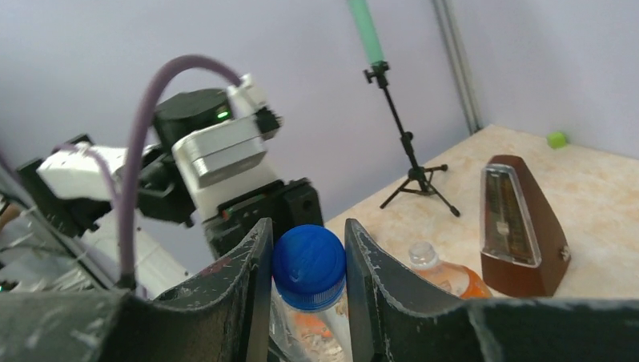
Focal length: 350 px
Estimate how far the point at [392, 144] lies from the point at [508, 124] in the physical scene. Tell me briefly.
Best guess: 292mm.
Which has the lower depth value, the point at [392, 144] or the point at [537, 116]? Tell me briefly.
The point at [537, 116], by the look of it.
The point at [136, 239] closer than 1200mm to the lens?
yes
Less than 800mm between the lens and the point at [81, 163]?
yes
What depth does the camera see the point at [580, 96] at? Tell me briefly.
Roughly 643mm from the viewpoint.
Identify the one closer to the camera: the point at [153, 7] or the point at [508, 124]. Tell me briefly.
Going with the point at [153, 7].
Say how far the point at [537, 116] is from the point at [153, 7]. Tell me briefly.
Roughly 843mm.
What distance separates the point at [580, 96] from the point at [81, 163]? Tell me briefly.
Around 820mm.
